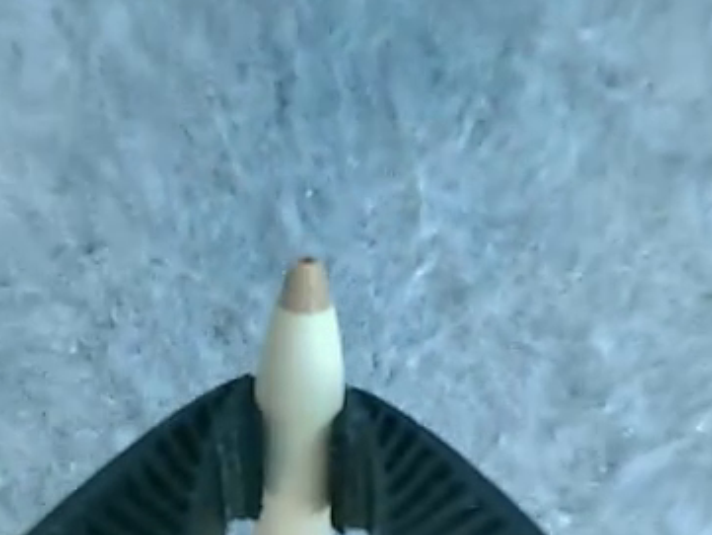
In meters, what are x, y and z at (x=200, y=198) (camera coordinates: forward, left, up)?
(0.164, 0.029, 0.013)

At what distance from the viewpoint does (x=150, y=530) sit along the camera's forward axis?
3.80 inches

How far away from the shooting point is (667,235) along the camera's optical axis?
171 mm

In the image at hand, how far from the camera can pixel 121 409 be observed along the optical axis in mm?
170

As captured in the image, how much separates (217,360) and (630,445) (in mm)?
83

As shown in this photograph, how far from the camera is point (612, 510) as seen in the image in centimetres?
17.9

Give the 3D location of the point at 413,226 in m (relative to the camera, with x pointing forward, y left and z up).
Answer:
(0.168, -0.011, 0.008)

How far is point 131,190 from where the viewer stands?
163 mm

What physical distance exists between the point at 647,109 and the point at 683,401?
58mm

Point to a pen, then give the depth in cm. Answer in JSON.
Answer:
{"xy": [296, 336], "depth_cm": 12.1}

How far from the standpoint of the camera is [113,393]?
17.0cm

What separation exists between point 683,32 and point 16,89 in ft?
0.400

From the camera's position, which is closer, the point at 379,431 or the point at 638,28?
the point at 379,431

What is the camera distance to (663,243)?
171 mm

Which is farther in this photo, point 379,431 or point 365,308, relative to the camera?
point 365,308

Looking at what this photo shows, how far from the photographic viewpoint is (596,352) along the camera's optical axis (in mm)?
174
